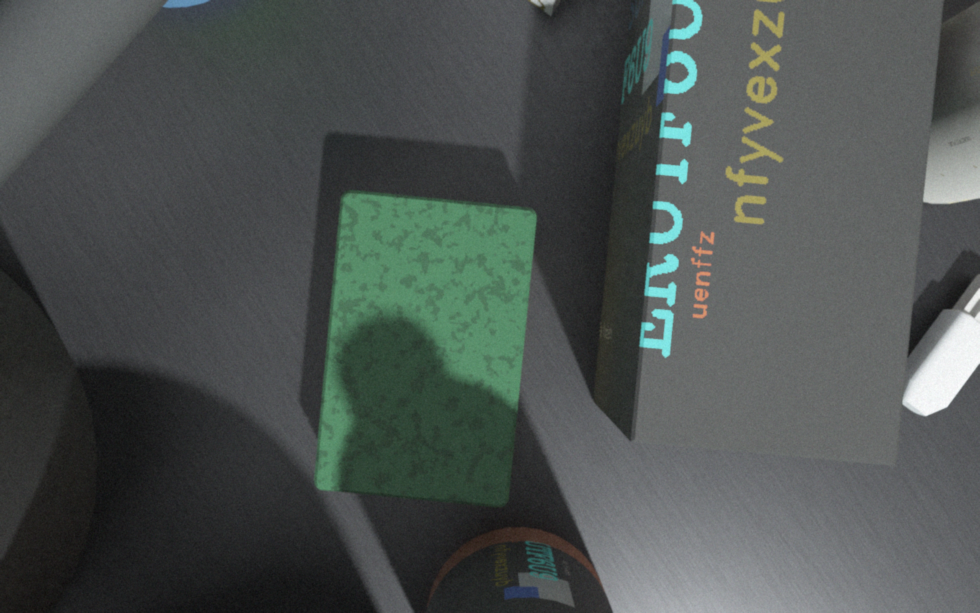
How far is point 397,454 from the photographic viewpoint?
24.3 cm

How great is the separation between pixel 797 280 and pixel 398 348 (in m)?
0.112

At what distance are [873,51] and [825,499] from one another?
14.6 centimetres

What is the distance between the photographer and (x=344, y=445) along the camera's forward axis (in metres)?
0.243

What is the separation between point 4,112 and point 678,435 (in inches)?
6.33

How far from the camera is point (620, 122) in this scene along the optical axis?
264mm

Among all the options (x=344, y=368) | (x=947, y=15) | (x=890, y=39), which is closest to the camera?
(x=890, y=39)

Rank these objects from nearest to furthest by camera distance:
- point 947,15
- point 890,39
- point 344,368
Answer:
point 890,39
point 344,368
point 947,15

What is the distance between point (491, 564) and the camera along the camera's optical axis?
23.7 cm

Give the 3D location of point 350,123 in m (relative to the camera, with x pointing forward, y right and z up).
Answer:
(0.267, -0.045, 0.059)

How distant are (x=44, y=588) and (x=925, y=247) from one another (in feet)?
0.972

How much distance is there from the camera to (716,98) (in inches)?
7.67

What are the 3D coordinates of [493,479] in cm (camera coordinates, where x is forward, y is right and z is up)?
(24.4, 0.1, -5.1)

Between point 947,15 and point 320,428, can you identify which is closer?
point 320,428

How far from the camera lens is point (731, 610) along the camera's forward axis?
270 millimetres

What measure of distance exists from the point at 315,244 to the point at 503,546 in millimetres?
113

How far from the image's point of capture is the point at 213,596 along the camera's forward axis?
27.0 cm

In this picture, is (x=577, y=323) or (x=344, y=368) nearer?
(x=344, y=368)

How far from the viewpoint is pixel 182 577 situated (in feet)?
0.886

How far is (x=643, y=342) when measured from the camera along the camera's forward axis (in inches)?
7.72

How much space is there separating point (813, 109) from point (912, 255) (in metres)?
0.042

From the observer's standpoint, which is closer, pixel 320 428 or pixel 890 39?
pixel 890 39

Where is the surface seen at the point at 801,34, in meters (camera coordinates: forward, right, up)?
(0.195, 0.073, 0.064)
